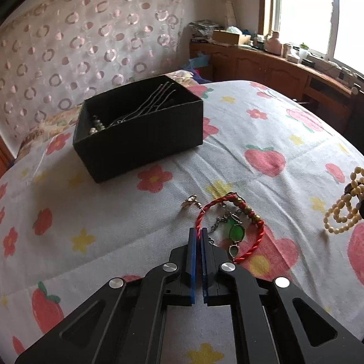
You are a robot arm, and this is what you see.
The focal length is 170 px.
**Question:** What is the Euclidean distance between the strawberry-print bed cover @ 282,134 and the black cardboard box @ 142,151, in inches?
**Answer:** 7.3

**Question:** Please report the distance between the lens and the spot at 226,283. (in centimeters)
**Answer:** 6.6

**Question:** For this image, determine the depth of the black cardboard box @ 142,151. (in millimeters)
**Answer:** 166

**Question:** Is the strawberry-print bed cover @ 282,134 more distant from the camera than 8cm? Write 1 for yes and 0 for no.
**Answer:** 1

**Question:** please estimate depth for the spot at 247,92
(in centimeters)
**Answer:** 30.4

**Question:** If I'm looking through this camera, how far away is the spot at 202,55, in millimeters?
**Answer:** 1519

